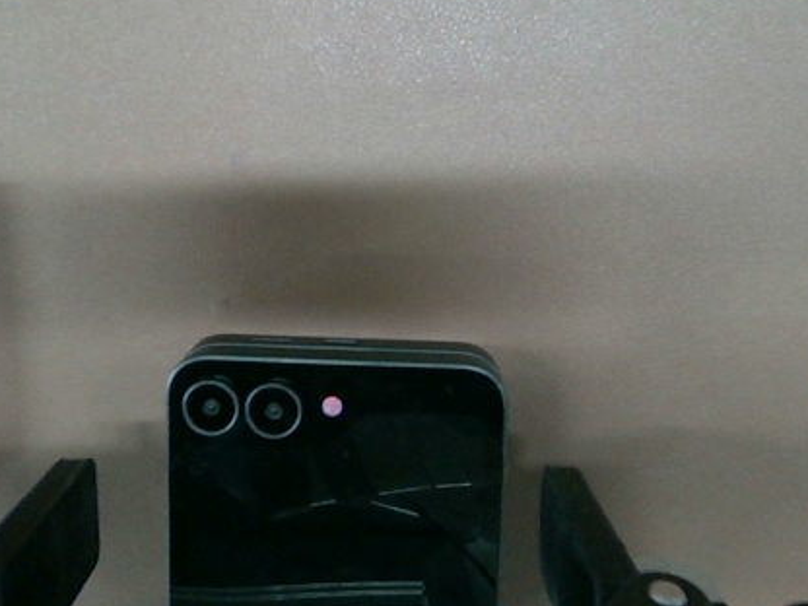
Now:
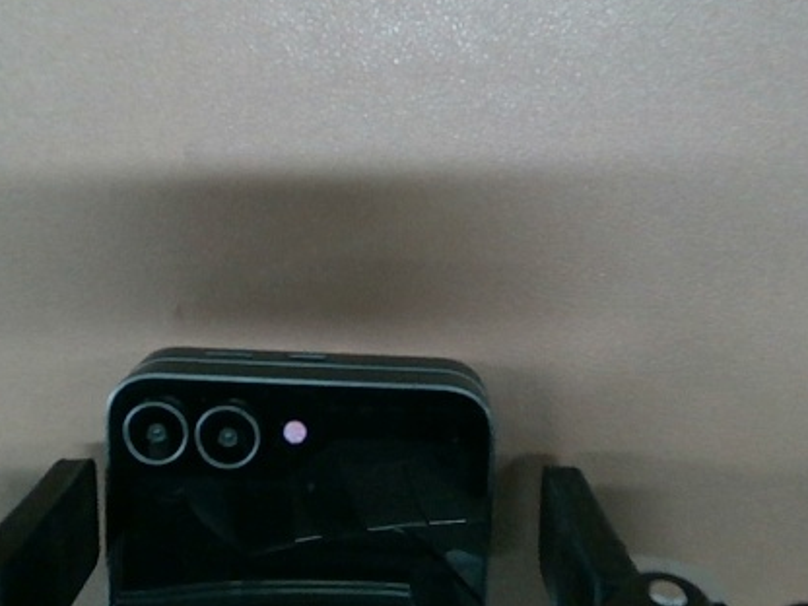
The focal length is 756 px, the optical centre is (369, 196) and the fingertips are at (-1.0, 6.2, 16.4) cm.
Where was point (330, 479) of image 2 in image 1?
[363, 447]
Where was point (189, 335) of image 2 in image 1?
[235, 323]
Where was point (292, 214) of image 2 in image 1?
[326, 216]
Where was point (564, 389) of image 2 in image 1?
[568, 369]
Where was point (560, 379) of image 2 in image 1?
[565, 360]
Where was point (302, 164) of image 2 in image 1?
[334, 171]
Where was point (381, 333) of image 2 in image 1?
[406, 320]
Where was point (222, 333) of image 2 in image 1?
[264, 321]
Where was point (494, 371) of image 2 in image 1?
[506, 353]
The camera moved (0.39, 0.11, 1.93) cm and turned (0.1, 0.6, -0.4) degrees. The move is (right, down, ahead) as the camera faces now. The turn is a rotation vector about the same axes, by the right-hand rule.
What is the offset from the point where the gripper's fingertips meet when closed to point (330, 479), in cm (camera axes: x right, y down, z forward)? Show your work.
In image 1: (363, 447)
Lens distortion: small
With the camera's turn undone = (363, 447) rotated by (-0.1, -0.6, 0.4) degrees = (353, 448)
Shift in y = 448 - 479 = -31 px
Pixels from centre = 448 - 196 = 252 px
Depth = (focal length · move down - pixels from centre · move ahead) / shift = (756 · 0.11 - 252 · 1.93) / (-31) = (83.16 - 486.36) / (-31) = -403.2 / (-31) = 13.0 cm
Right of the camera = (x - centre x) · depth / focal length = (330 - 369) · 13.0 / 756 = -0.7 cm
Down from the camera = (y - centre y) · depth / focal length = (479 - 196) · 13.0 / 756 = 4.9 cm
Offset = (right, down, depth) - fingertips = (-0.7, 4.9, 13.0) - (-1.0, 6.2, 16.4) = (0.3, -1.3, -3.4) cm
Between the fingers? maybe
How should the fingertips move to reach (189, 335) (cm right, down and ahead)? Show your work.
In image 1: (235, 323)
Lens distortion: small
With the camera's turn undone = (235, 323) rotated by (-0.1, -0.6, 0.4) degrees = (226, 324)
Shift in x = 226 - 189 = 37 px
Pixels from centre = 226 - 369 = -143 px
Depth = (focal length · move right - pixels from centre · move ahead) / shift = (756 · 0.39 - (-143) · 1.93) / 37 = (294.84 - (-275.99)) / 37 = 570.83 / 37 = 15.4 cm
Right of the camera = (x - centre x) · depth / focal length = (189 - 369) · 15.4 / 756 = -3.7 cm
Down from the camera = (y - centre y) · depth / focal length = (335 - 196) · 15.4 / 756 = 2.8 cm
Offset = (right, down, depth) - fingertips = (-3.7, 2.8, 15.4) - (-1.0, 6.2, 16.4) = (-2.7, -3.4, -1.0) cm
Between the fingers? no
